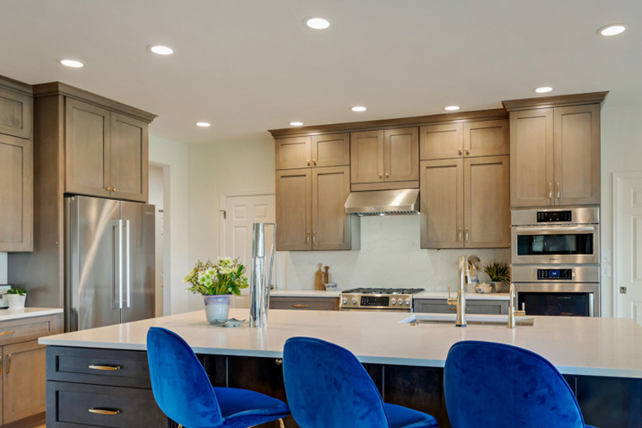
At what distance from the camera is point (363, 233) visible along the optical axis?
603cm

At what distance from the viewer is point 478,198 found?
5.25 metres

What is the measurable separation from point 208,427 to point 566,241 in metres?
3.74

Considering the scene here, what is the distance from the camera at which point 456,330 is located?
2686 mm

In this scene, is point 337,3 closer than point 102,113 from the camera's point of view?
Yes

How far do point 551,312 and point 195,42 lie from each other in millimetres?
3507

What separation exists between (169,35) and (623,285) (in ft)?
14.1

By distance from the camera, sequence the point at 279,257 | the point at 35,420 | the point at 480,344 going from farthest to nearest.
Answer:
the point at 279,257 → the point at 35,420 → the point at 480,344

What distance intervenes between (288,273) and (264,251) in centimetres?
344

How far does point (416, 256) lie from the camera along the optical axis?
5.79 metres

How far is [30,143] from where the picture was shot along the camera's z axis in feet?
15.1

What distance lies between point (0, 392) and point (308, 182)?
10.7 ft

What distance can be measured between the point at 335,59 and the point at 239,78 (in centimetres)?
83

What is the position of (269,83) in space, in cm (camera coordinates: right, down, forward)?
(-38, -99, 448)

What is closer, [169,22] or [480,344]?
[480,344]

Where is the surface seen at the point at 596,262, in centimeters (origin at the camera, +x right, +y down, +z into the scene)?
(233, 41, 465)

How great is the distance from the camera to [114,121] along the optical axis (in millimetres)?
5121

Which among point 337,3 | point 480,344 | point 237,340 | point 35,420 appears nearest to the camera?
point 480,344

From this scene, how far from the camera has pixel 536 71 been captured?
4.12 metres

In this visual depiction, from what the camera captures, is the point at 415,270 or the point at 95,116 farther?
the point at 415,270

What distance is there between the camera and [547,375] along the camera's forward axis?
156 cm

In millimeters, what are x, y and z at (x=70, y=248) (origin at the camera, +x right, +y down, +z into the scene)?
(-1918, 278, 4499)

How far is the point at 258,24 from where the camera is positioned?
339 centimetres
